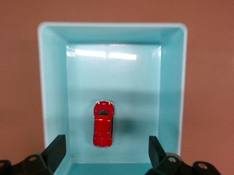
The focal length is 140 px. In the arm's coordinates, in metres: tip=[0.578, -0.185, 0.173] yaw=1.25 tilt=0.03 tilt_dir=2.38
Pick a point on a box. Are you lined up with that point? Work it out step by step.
Box: pixel (172, 91)
Going straight down, the gripper lands at: (111, 109)
Gap right in the picture: about 0.120 m
Gap up in the picture: about 0.043 m
Picture right, in the arm's axes = (cos(yaw), sin(yaw)) = (cos(1.25), sin(1.25)) = (0.315, 0.949)
Picture up, in the arm's axes = (-sin(yaw), cos(yaw)) = (-0.949, 0.315)
Move = gap right * picture right + gap up * picture up = 0.120 * (0.315, 0.949) + 0.043 * (-0.949, 0.315) = (-0.003, 0.127) m
Target = tip + move = (0.578, -0.185) + (-0.003, 0.127) = (0.575, -0.058) m
Distance to move = sqrt((-0.003)^2 + 0.127^2) = 0.127 m
Lined up (within 0.02 m)? 0.127 >= 0.02, so no
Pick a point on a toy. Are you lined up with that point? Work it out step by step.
Toy: pixel (103, 122)
Going straight down, the gripper lands at: (111, 109)
Gap right in the picture: about -0.017 m
Gap up in the picture: about -0.025 m
Picture right, in the arm's axes = (cos(yaw), sin(yaw)) = (cos(1.25), sin(1.25)) = (0.315, 0.949)
Picture up, in the arm's axes = (-sin(yaw), cos(yaw)) = (-0.949, 0.315)
Move = gap right * picture right + gap up * picture up = -0.017 * (0.315, 0.949) + (-0.025) * (-0.949, 0.315) = (0.018, -0.024) m
Target = tip + move = (0.578, -0.185) + (0.018, -0.024) = (0.596, -0.209) m
Distance to move = sqrt(0.018^2 + (-0.024)^2) = 0.030 m
Lined up (within 0.02 m)? 0.030 >= 0.02, so no
